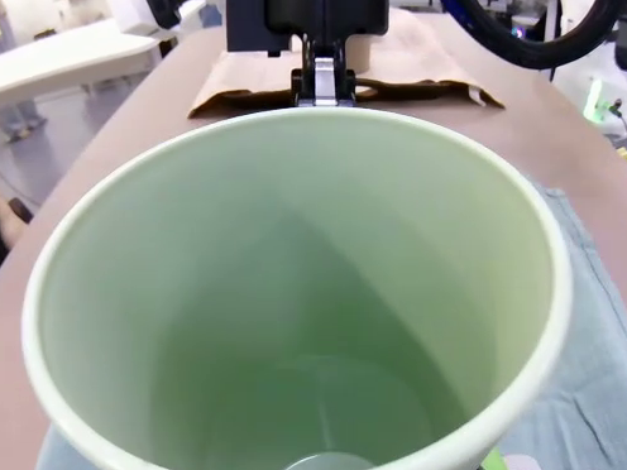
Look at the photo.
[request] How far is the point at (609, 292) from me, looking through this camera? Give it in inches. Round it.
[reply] Maybe 10 inches.
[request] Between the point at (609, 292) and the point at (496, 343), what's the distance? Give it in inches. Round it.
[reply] I'd say 9 inches.
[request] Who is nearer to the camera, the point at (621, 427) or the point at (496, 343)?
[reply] Pretty sure it's the point at (496, 343).
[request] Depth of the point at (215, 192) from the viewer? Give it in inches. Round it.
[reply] 4 inches.
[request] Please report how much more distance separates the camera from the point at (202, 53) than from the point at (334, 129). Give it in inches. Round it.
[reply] 24 inches, approximately.
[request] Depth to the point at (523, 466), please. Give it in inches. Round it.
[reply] It's 4 inches away.
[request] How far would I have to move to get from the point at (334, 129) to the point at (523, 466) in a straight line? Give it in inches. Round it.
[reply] Straight line: 4 inches.
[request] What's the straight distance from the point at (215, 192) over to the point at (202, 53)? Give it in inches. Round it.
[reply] About 28 inches apart.
